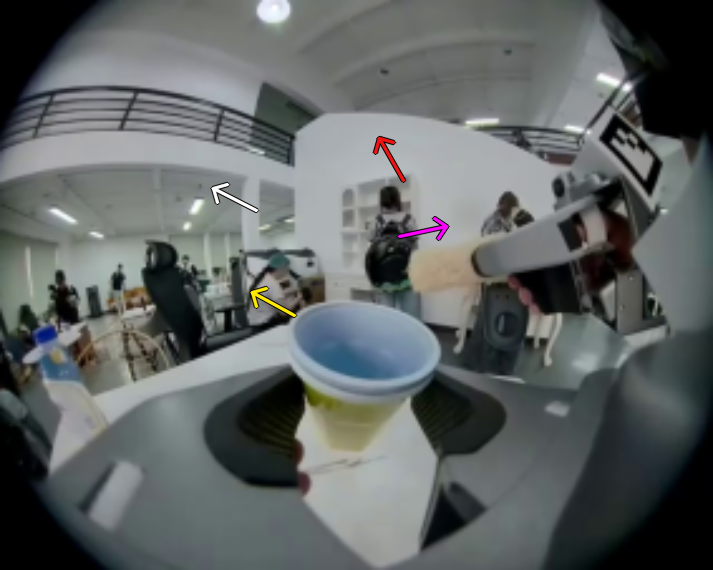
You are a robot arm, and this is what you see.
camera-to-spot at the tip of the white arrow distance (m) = 2.5
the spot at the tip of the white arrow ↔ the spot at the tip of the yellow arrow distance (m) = 3.0
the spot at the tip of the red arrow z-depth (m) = 1.9
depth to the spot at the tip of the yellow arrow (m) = 1.4
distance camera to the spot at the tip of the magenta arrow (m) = 1.7
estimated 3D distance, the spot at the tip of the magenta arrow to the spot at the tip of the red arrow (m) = 1.6
